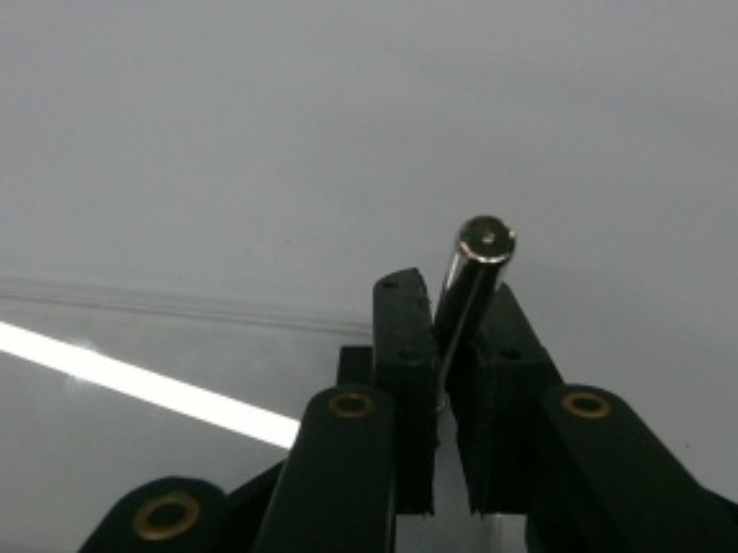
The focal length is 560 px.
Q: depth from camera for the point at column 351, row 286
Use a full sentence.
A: The point at column 351, row 286 is at a depth of 12.7 centimeters.
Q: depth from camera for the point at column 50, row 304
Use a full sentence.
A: The point at column 50, row 304 is at a depth of 12.6 centimeters.
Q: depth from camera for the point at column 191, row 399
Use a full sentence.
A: The point at column 191, row 399 is at a depth of 11.6 centimeters.
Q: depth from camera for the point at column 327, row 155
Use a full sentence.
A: The point at column 327, row 155 is at a depth of 14.2 centimeters.
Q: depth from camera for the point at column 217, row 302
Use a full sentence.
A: The point at column 217, row 302 is at a depth of 12.5 centimeters.
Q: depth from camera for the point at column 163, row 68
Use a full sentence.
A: The point at column 163, row 68 is at a depth of 15.5 centimeters.
